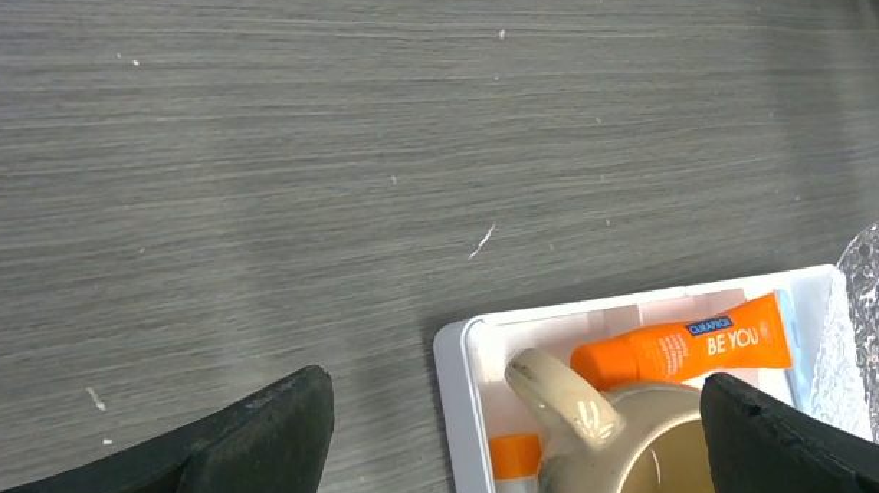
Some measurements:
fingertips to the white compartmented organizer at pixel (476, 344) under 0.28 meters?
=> Yes.
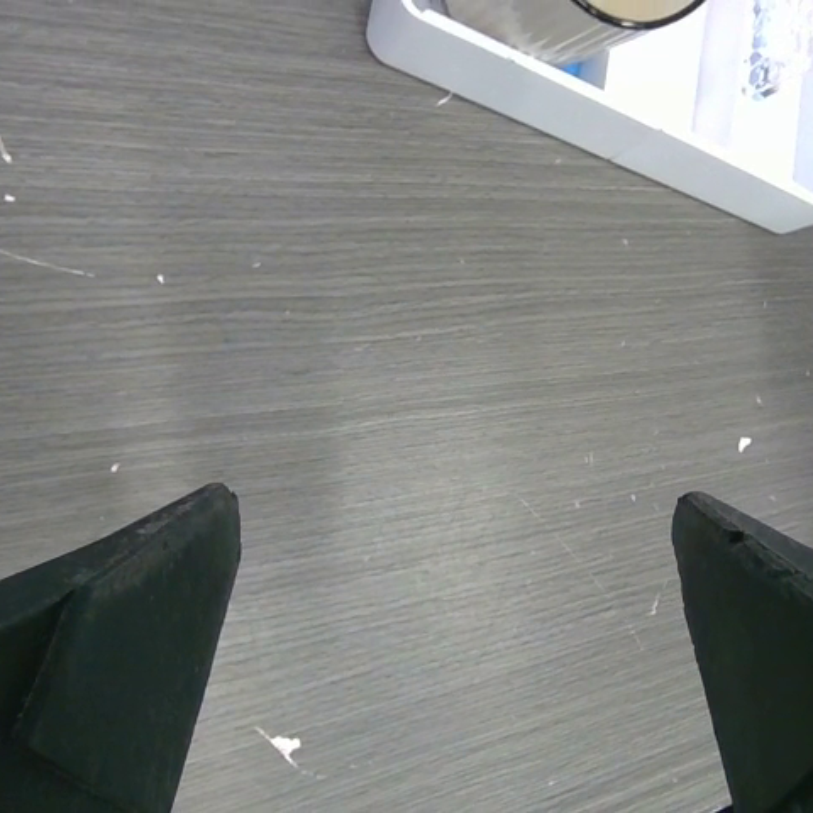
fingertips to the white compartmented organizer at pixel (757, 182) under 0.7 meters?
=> Yes.
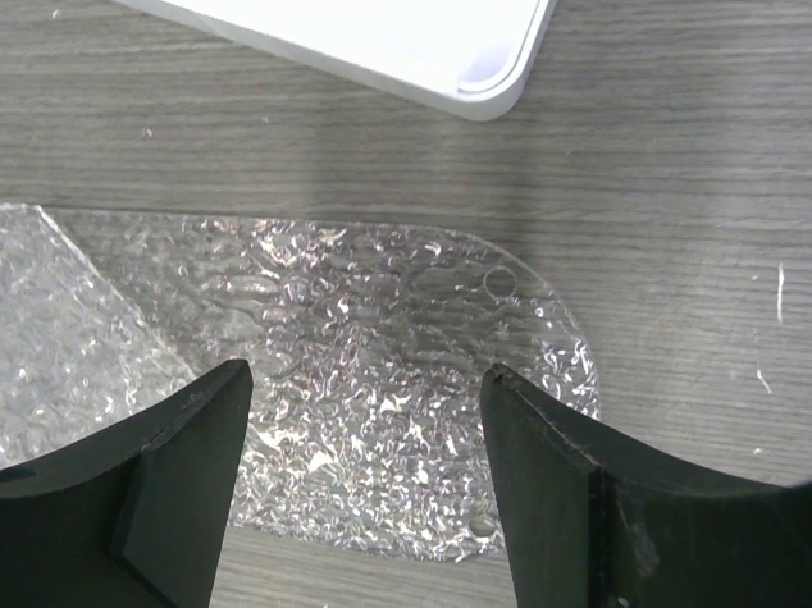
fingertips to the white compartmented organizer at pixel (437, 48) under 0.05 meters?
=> No.
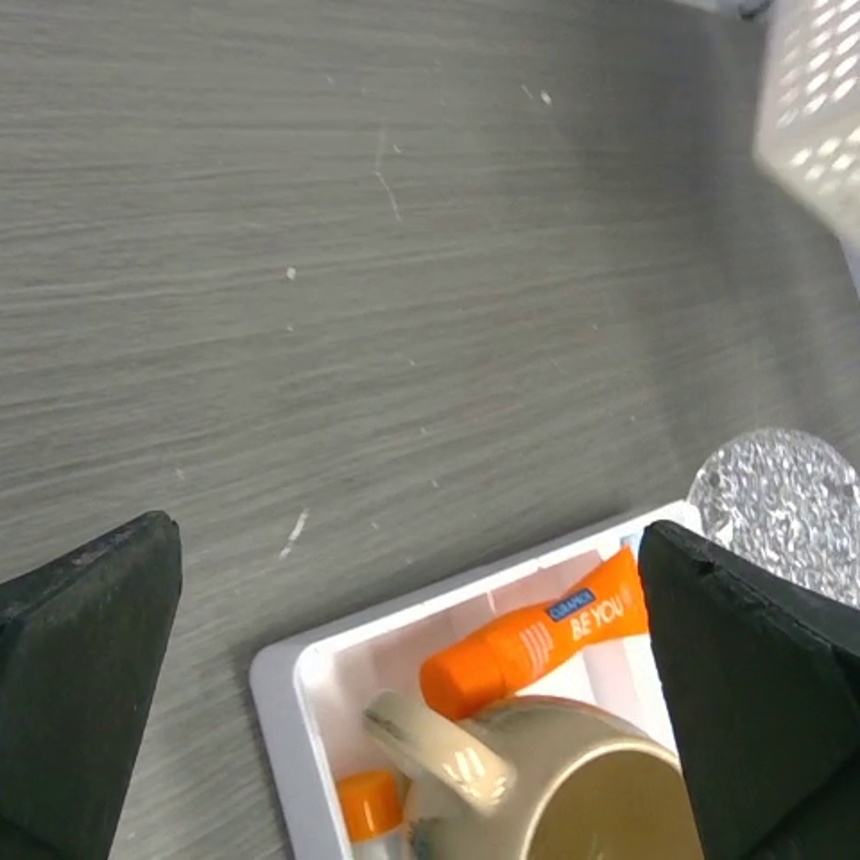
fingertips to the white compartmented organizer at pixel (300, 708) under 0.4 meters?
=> Yes.
